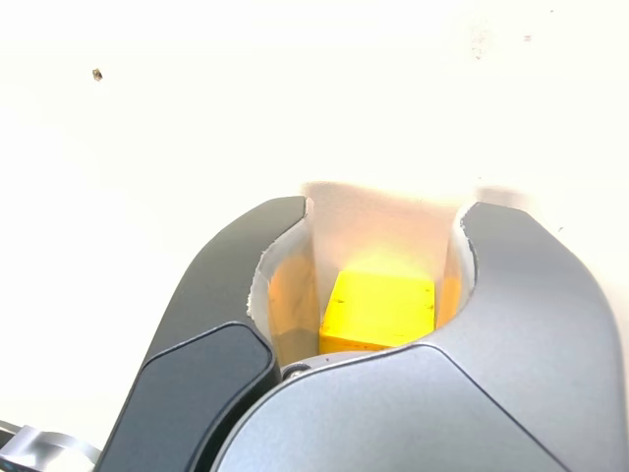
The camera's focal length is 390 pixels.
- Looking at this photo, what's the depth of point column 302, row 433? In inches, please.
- 2in.
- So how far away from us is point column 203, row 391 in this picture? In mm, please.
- 63mm.
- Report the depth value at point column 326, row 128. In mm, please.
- It's roughly 138mm from the lens.
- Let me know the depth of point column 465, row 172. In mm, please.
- Point column 465, row 172 sits about 132mm away.
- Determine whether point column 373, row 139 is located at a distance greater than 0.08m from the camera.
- yes
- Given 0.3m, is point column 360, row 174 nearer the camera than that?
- yes
